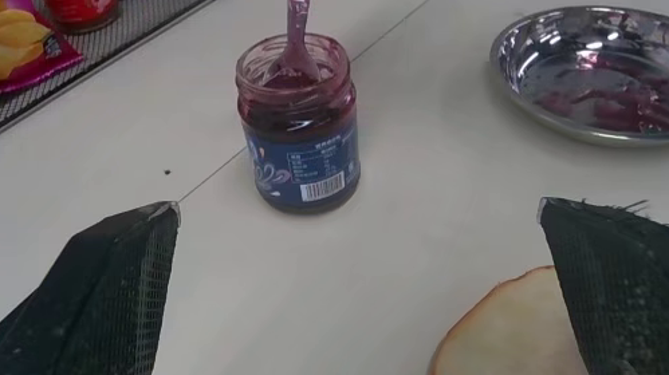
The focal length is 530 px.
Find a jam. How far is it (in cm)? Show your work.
Pixel: (298, 118)
Edges: (244, 127), (355, 120)
Span in pixels = √((355 - 244)² + (127 - 120)²) = 111 px
Real span ≈ 5.2 cm
Depth = focal length · real span / span in pixels = 530 · 5.2 / 111 = 24.8 cm
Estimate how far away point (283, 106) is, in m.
0.23
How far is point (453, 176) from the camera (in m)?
0.29
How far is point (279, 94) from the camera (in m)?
0.23
